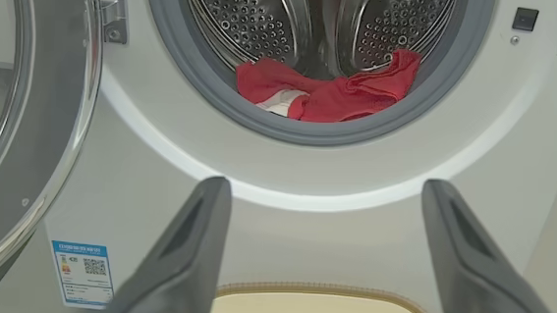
The distance between the lens and the surface at (x=28, y=274) is 29 inches.
The distance between the lens and the surface at (x=529, y=251) is 21 inches.
From the viewpoint of this photo, the surface at (x=292, y=13) is 30 inches away.
The range from the camera to the surface at (x=455, y=50) is 18 inches.
From the lens, the surface at (x=250, y=193) is about 21 inches away.
The surface at (x=144, y=112) has a depth from the camera of 20 inches.
The vector from the surface at (x=144, y=112) to the surface at (x=529, y=251) has a length of 18 inches.
